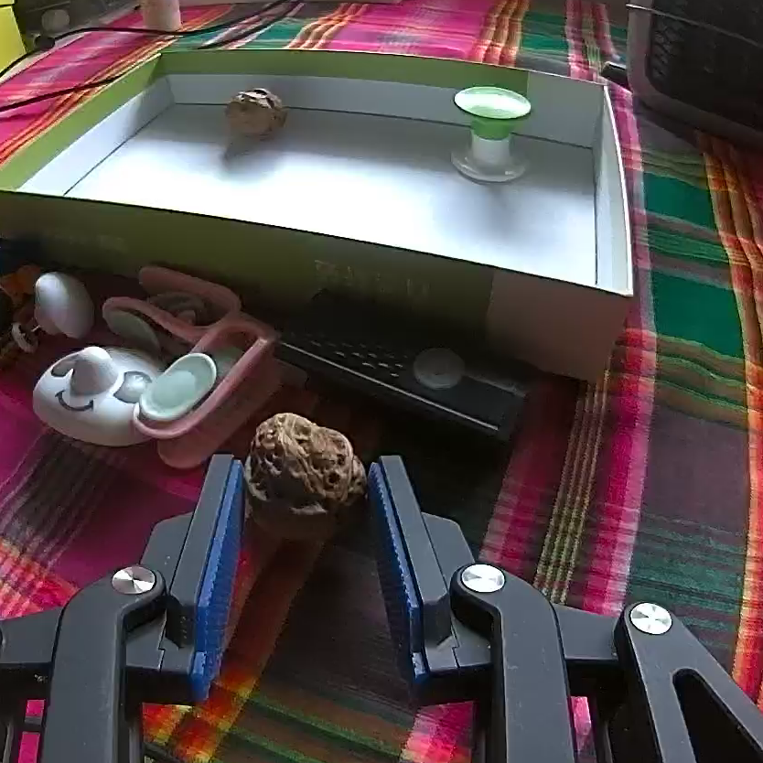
Quick check: is the walnut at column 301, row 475 too wide for fingers that open to 2 in?
1: No
2: Yes
1

Which vertical direction in the image is the walnut from the black remote? Choose up or down.
1: down
2: up
1

